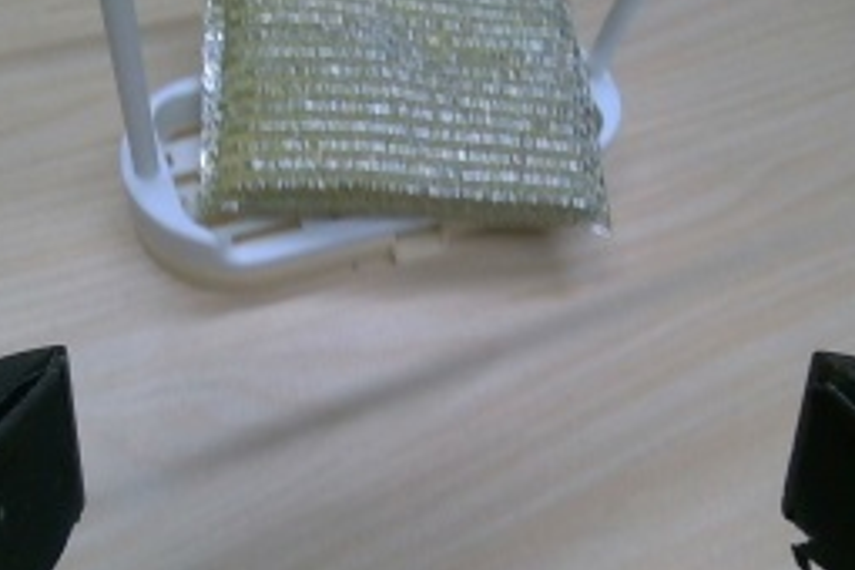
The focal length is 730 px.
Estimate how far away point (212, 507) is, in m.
0.196
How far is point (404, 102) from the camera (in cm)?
21.8
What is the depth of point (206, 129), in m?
0.216
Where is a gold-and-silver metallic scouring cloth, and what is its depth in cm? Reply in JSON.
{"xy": [397, 95], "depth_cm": 21.8}
